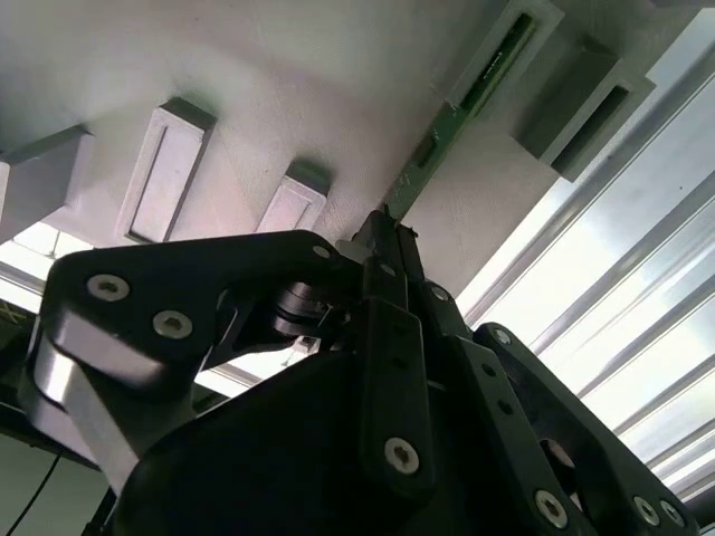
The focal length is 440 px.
**Can you see whether the spot at column 442, row 259 or the spot at column 389, row 128 is farther from the camera?**
spot at column 442, row 259

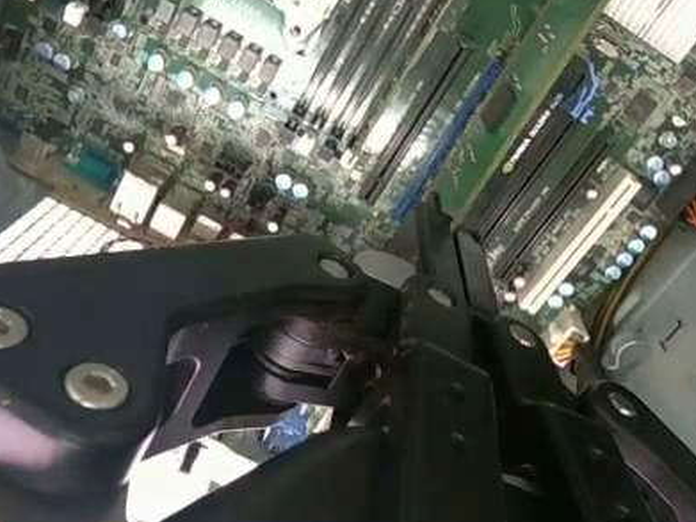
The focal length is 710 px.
**Can you see whether the spot at column 369, row 398 or the spot at column 22, row 398 is farther from the camera?**
spot at column 369, row 398

